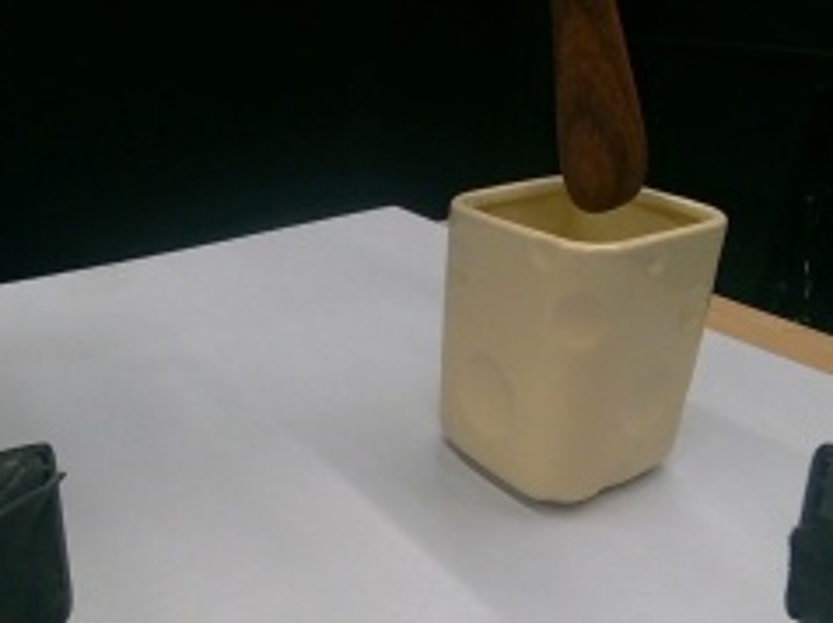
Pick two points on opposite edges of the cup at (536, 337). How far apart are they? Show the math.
Physical size ≈ 9.5 cm
Endpoints: (447, 324), (693, 360)
Apparent size = √((693 − 447)² + (360 − 324)²) = 249 px
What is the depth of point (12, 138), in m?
0.645
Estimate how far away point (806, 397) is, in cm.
38.4
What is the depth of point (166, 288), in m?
0.506
